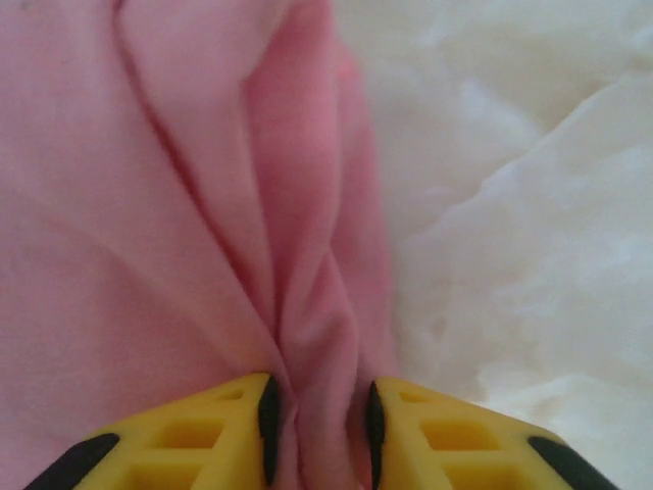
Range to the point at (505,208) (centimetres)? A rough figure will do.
11
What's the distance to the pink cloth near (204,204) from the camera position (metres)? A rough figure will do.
0.10
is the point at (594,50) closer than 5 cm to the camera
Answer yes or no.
no
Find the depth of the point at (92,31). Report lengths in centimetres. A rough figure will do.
11
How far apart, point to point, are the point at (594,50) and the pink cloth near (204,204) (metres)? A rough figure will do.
0.11
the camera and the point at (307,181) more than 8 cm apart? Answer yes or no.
yes
